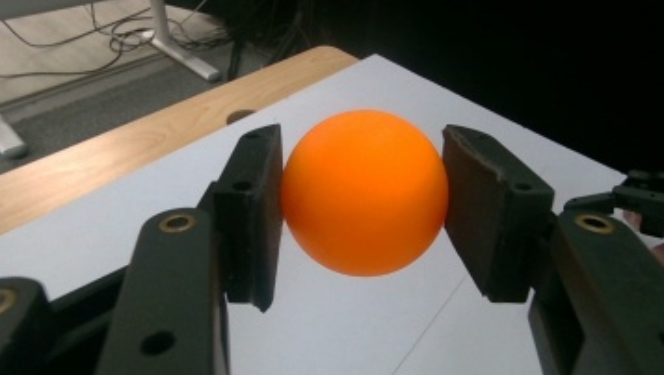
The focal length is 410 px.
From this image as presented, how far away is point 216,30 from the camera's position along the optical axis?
2.166m

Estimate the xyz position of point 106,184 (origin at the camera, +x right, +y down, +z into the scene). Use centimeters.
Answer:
(-21.1, -0.3, 38.0)

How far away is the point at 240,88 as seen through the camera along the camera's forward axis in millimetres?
568

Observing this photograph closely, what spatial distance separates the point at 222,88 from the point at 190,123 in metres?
0.090

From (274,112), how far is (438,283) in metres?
0.281

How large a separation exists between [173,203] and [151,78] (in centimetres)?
163.6

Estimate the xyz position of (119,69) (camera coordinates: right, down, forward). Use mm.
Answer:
(-945, -527, 1808)

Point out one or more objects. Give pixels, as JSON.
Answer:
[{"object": "ball", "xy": [365, 192]}]

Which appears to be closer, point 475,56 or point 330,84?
point 330,84

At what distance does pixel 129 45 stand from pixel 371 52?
120.9 centimetres

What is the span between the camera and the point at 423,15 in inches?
52.86

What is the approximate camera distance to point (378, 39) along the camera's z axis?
4.997 feet

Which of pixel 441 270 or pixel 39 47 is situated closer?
pixel 441 270

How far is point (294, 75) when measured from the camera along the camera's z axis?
0.612 metres

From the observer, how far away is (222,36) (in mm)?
2127

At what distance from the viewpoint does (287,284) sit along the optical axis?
1.062ft

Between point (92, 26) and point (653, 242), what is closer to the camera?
point (653, 242)

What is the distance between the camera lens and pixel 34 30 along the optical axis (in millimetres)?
1964
